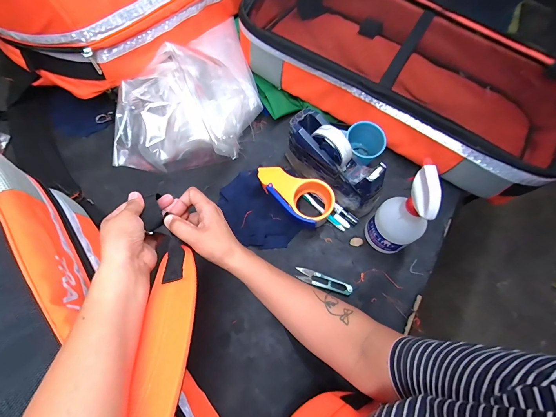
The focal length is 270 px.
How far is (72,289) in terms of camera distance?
1.055 ft

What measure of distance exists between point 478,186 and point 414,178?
249 mm

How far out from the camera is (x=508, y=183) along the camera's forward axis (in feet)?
1.670

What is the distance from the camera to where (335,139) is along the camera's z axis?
46.5 cm

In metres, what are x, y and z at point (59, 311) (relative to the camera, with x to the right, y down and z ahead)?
(-0.229, 0.108, 0.285)

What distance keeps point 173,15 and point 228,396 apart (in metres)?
0.722

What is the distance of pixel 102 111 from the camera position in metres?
0.638

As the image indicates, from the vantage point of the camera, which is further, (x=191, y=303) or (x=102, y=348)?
(x=191, y=303)

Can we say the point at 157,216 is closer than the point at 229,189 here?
Yes

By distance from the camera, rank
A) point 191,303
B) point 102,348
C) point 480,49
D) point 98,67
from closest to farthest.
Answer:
point 102,348
point 191,303
point 98,67
point 480,49

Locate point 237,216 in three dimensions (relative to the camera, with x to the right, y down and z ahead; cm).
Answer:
(-8.0, 1.6, 53.2)

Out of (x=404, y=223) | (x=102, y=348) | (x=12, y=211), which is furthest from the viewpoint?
(x=404, y=223)

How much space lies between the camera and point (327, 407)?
337 millimetres

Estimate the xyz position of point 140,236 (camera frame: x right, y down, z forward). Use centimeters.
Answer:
(-15.4, 3.1, 30.4)

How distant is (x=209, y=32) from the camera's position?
0.653 meters

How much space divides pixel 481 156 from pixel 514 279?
120.5 cm

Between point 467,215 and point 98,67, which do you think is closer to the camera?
point 98,67

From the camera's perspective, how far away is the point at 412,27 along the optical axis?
1.906 ft

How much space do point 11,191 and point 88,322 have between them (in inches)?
9.10

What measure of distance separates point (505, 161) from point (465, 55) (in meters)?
0.352

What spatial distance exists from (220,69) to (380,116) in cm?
33.7

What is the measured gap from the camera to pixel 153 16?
53.5cm

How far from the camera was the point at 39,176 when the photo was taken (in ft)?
1.840
